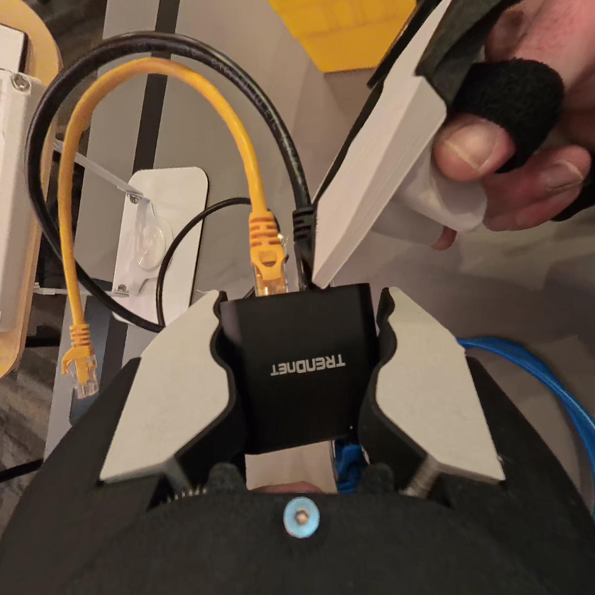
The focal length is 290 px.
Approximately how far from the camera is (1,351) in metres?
0.267

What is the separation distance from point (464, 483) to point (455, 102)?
11.1 centimetres

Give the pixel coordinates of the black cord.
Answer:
[167, 48]

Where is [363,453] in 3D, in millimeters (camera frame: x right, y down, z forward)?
(23, 54, 97)

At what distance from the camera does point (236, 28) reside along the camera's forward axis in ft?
1.275

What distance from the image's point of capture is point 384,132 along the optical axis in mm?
89

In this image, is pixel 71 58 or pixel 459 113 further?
pixel 71 58

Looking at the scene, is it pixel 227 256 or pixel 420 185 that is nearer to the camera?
pixel 420 185

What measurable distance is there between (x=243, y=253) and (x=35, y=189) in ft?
0.727

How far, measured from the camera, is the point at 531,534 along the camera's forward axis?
1.84 inches

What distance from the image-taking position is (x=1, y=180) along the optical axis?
0.245 m

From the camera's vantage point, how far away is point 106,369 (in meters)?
0.465

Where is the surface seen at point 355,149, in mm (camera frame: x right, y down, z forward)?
(19, -48, 97)

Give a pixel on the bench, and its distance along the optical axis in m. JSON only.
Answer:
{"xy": [519, 287], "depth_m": 0.226}

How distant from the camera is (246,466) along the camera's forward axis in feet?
1.073

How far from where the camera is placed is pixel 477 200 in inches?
4.28

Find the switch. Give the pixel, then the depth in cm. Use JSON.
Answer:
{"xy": [300, 370], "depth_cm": 9.6}

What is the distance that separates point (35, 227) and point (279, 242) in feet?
0.940

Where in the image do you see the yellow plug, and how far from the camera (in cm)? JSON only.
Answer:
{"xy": [266, 257], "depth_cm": 10.0}

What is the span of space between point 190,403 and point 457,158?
0.360 ft

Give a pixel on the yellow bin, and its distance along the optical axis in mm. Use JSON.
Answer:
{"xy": [335, 17], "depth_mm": 247}

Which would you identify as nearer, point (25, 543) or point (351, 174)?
point (25, 543)
